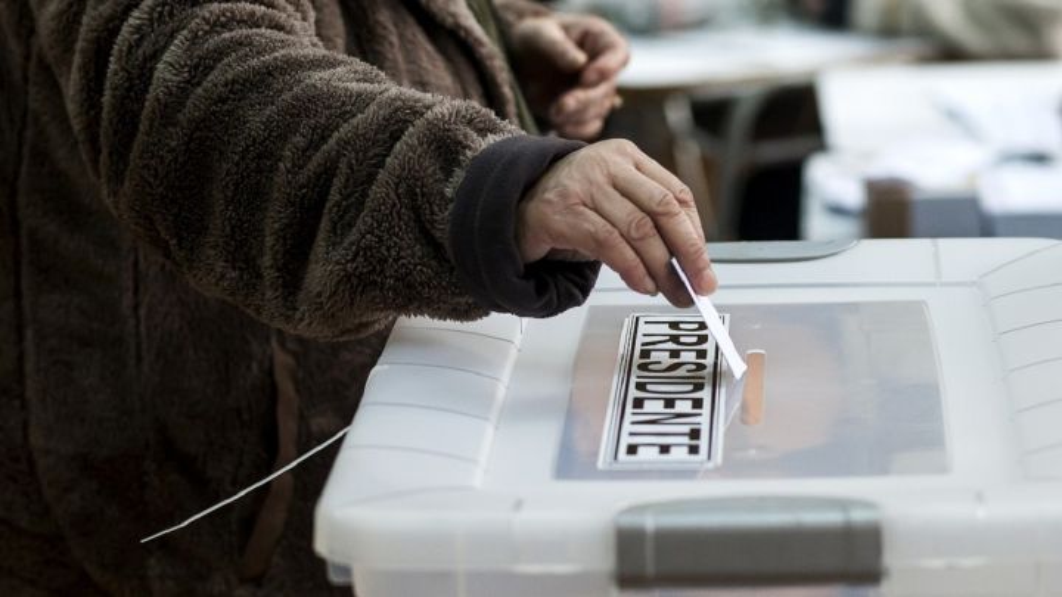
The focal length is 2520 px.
Query: How far does the gray plastic latch at 750,541 lie from the point of view of this shot, in metres? A rough figure will do. Just the number.
Result: 1.3
Query: Depth reading at the black and white label at 665,395, in metres? A rough figure will do. Just the number.
Result: 1.5
Query: How far away from the viewer does the transparent plastic panel at 807,401 sit, in metres? A rough figure will do. Just the number.
Result: 1.5
Query: Depth estimate for pixel 15,401, please. Use metres. A rough figure will do. Just the number.
Result: 1.9
Query: Depth reading at the white string at 250,488, in metres? A rough figure will do. Just the number.
Result: 1.5
Query: Need the closer of pixel 556,487 and pixel 90,360 to the camera.
Result: pixel 556,487
Query: how far apart the white string at 250,488 and the transparent plastic panel at 807,401
Use metres. A rough figure will do. Just the number.
Result: 0.3
Query: What's the camera's distance to pixel 360,78, in metres? A rough figure will do. Just the number.
Result: 1.5
